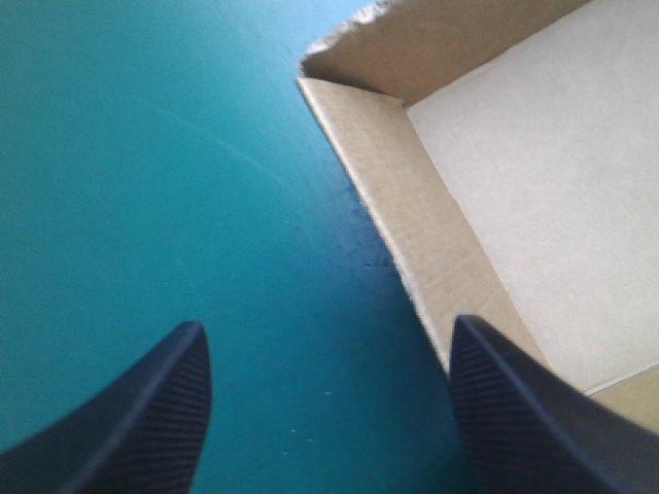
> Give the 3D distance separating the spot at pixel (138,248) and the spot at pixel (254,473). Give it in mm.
approximately 152mm
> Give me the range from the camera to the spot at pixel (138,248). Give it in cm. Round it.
approximately 32cm
